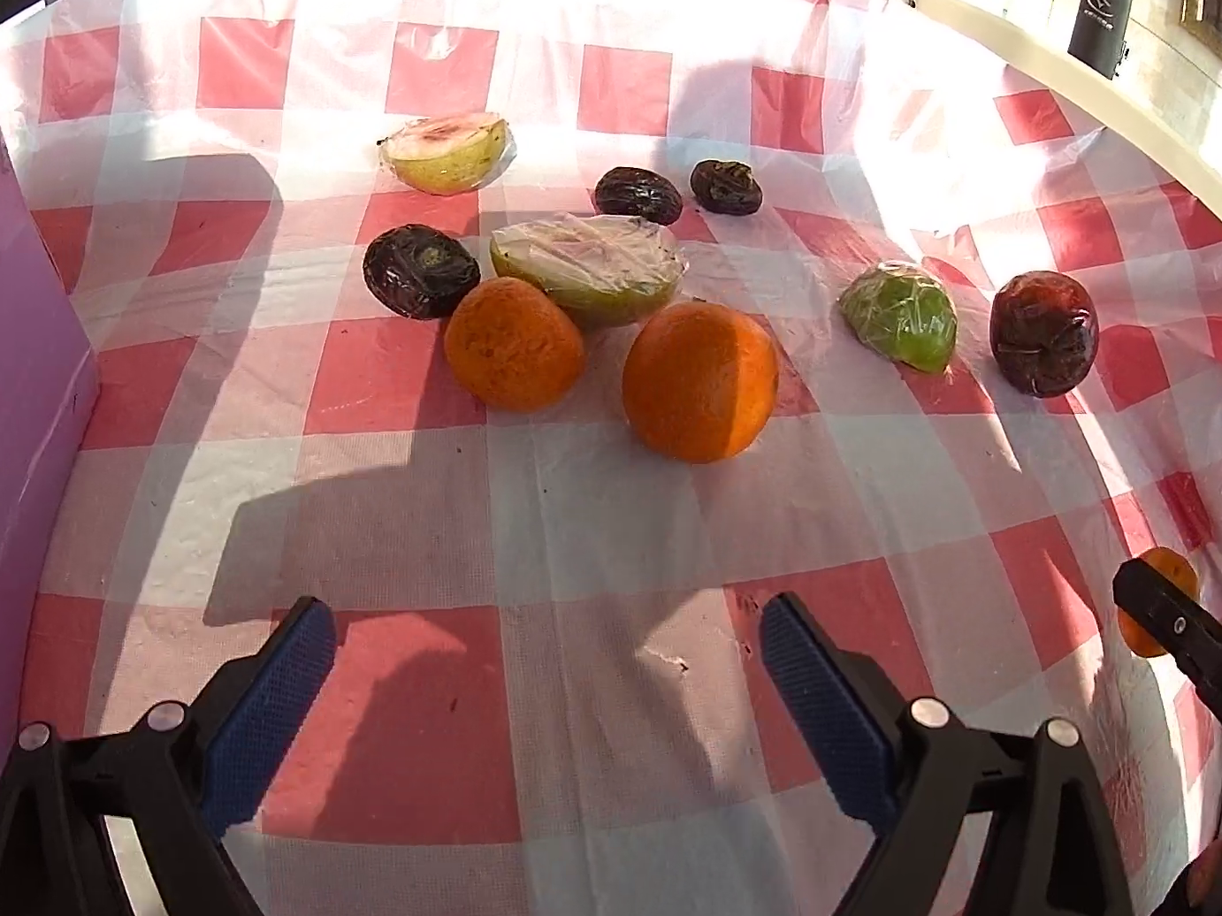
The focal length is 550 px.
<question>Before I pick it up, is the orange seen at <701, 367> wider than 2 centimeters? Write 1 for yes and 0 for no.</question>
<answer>1</answer>
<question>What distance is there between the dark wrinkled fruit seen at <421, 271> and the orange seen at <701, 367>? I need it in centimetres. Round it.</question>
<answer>about 10 centimeters</answer>
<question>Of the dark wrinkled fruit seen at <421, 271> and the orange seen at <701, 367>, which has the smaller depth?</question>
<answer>the orange</answer>
